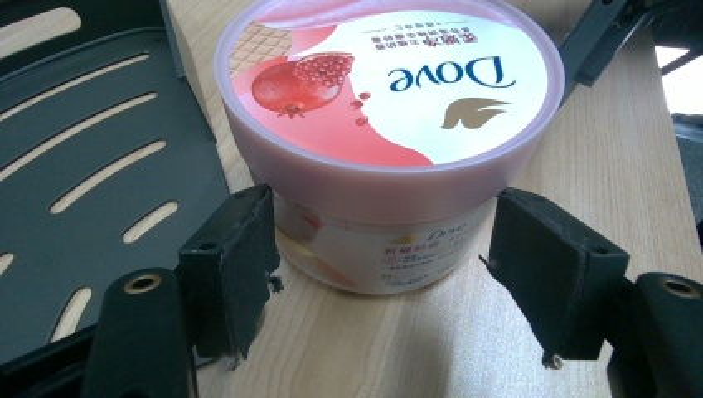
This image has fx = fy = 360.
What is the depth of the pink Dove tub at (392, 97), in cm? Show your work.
Actual size ≈ 6.7 cm
Edges: (239, 146), (534, 146)
Apparent size = 534 − 239 = 295 px
Distance = focal length × actual size ÷ apparent size = 360 × 6.7 ÷ 295 = 8.2 cm
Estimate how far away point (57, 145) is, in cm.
17.8
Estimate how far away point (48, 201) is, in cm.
15.9
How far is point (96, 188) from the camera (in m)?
0.163
